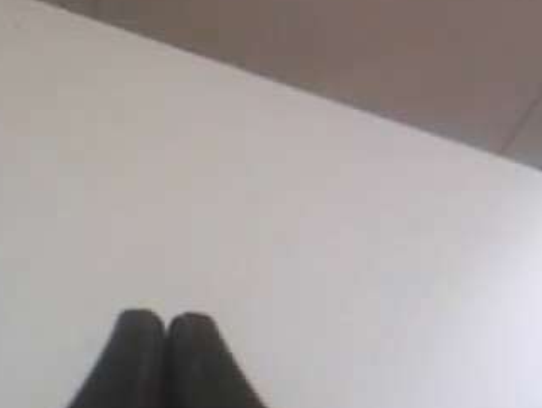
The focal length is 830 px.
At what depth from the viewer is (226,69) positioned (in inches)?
26.10

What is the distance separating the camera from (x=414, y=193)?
2.044 feet

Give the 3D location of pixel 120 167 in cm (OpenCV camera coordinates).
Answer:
(-10.3, -2.5, 56.2)

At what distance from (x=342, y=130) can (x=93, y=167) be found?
20.1 centimetres

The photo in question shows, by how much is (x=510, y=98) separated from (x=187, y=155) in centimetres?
65.6

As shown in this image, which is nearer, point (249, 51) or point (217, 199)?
point (217, 199)

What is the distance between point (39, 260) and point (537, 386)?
0.309m

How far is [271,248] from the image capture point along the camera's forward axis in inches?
21.62

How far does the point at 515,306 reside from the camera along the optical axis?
575mm

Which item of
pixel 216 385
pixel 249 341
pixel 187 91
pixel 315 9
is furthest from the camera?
pixel 315 9

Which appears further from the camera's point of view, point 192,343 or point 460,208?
point 460,208

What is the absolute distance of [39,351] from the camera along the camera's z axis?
1.490 feet

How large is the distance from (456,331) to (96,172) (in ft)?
0.829

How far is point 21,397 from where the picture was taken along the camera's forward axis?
433 mm

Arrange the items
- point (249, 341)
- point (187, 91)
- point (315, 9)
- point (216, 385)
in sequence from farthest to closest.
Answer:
point (315, 9), point (187, 91), point (249, 341), point (216, 385)

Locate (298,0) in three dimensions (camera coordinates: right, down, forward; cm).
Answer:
(3.3, -24.3, 99.4)

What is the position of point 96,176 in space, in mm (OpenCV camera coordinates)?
(-117, -18, 550)

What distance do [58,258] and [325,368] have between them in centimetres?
17.2

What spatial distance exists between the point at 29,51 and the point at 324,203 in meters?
0.253

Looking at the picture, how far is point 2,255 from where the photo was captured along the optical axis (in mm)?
488

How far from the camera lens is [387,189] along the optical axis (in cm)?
61.7

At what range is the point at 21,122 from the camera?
22.28 inches

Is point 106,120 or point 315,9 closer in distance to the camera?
point 106,120
